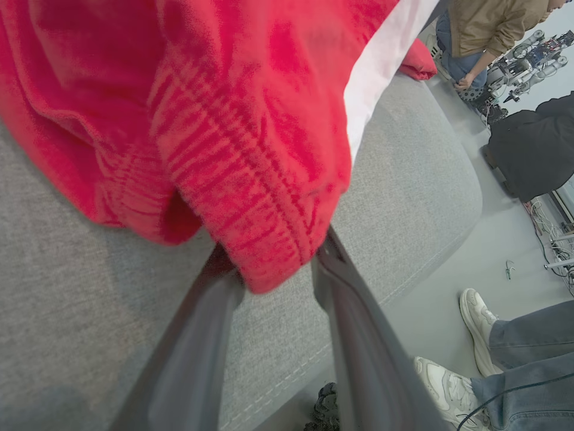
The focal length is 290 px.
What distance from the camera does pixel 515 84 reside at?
8.605 feet

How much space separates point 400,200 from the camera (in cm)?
25.3

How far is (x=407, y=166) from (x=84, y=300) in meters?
0.278

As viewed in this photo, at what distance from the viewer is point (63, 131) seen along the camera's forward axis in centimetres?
9.2

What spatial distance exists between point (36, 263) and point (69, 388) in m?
0.041

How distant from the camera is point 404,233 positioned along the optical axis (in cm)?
24.2

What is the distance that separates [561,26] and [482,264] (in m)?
2.577

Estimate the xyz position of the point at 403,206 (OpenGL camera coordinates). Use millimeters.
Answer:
(99, 8, -253)

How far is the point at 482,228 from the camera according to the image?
4.885 feet

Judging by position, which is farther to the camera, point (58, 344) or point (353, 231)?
point (353, 231)

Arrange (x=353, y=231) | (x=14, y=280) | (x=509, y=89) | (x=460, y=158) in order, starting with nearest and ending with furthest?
1. (x=14, y=280)
2. (x=353, y=231)
3. (x=460, y=158)
4. (x=509, y=89)

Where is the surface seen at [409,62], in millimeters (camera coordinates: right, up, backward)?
(147, 183, -346)

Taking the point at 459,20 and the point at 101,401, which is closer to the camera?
the point at 101,401

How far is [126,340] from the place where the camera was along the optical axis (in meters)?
0.101

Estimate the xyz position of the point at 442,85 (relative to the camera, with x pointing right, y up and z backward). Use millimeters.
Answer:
(1289, 1084, -2430)

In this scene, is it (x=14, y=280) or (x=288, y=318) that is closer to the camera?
(x=14, y=280)

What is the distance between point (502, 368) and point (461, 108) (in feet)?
7.656

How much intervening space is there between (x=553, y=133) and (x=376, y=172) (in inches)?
93.19

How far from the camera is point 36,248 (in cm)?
8.8

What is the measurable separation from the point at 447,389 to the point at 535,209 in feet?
8.053

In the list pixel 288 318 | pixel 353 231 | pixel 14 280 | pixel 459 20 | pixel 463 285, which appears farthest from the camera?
pixel 459 20

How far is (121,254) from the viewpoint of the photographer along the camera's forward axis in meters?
0.105

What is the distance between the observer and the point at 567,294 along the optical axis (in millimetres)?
2072
